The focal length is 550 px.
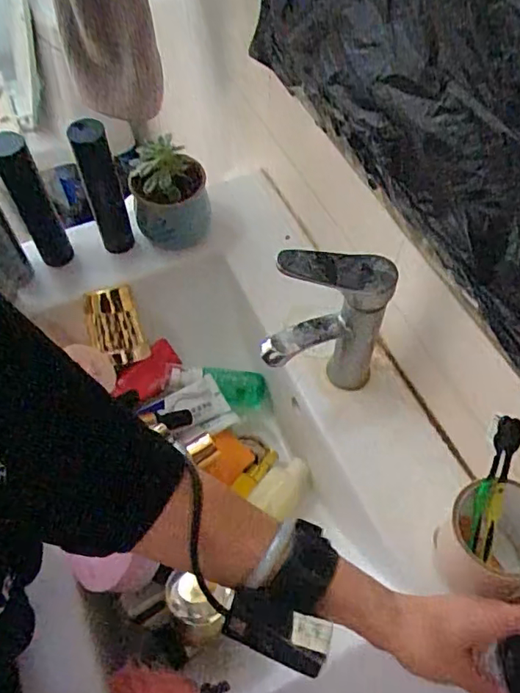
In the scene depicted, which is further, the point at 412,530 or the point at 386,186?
the point at 412,530

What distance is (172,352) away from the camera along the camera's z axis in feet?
2.356

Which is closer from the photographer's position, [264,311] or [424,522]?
[424,522]

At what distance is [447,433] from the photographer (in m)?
0.596

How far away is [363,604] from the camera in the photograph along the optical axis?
400mm

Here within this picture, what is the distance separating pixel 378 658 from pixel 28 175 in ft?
2.018

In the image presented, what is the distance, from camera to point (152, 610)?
1.820ft

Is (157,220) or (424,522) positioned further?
(157,220)

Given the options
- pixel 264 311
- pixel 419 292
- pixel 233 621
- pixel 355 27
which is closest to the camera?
pixel 233 621

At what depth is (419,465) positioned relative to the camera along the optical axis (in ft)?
1.902

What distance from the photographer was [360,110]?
47.5cm

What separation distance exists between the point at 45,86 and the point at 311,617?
1.261 m

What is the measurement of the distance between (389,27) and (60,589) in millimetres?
520

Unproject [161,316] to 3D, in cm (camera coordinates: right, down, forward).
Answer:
(-12.7, -3.8, 71.7)

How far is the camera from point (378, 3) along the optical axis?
0.403 metres

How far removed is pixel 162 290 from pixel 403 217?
337 millimetres

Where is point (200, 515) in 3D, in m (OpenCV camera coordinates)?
(-0.043, 0.122, 0.401)

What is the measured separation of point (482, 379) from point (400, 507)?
0.162 m

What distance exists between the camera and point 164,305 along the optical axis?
71.5 centimetres

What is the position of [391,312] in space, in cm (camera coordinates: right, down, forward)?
(14.5, -3.8, 60.9)

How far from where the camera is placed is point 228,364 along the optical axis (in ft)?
2.348

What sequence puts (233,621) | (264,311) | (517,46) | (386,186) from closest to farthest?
1. (517,46)
2. (233,621)
3. (386,186)
4. (264,311)
